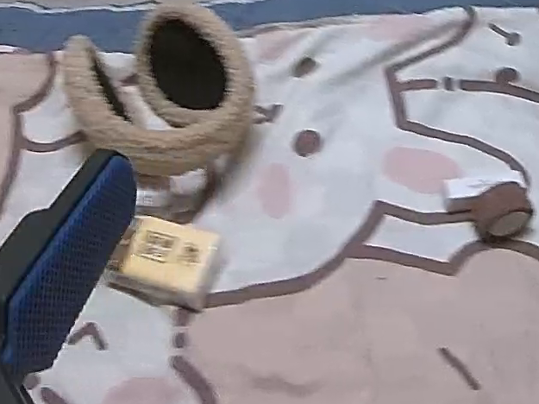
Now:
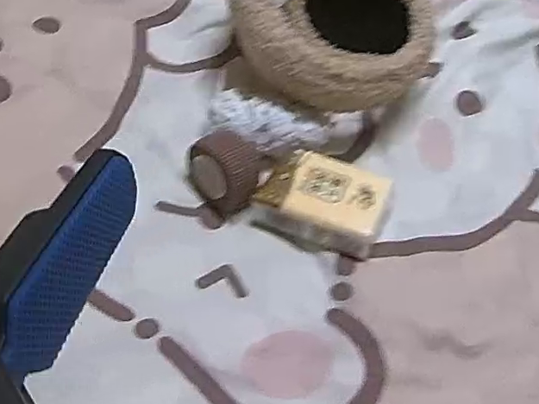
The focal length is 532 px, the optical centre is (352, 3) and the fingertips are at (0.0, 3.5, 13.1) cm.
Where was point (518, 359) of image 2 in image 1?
[348, 396]
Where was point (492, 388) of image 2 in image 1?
out of view
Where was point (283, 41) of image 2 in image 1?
[103, 124]
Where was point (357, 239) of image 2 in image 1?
[185, 294]
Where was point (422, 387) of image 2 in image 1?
out of view
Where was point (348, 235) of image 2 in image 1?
[177, 291]
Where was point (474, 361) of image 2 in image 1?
[304, 398]
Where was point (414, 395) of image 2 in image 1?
out of view
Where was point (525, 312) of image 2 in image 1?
[357, 350]
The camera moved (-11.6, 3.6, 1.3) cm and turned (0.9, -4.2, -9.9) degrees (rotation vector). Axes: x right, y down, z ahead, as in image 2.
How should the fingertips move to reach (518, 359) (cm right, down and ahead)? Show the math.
Same point in image 1: (348, 396)
Lens distortion: too large to triangulate
Estimated depth ≈ 23.6 cm
Right of the camera ≈ 9.2 cm
Down from the camera ≈ 19.7 cm
Offset = (right, down, depth) - fingertips = (9.2, 19.7, 23.6) - (0.0, 3.5, 13.1) = (9.2, 16.2, 10.5) cm
Between the fingers? no
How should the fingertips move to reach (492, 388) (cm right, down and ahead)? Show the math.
Same point in image 1: out of view, so can't triangulate
Estimated depth ≈ 21.9 cm
Right of the camera ≈ 7.4 cm
Down from the camera ≈ 20.3 cm
Offset = (right, down, depth) - fingertips = (7.4, 20.3, 21.9) - (0.0, 3.5, 13.1) = (7.4, 16.8, 8.8) cm
Between the fingers? no
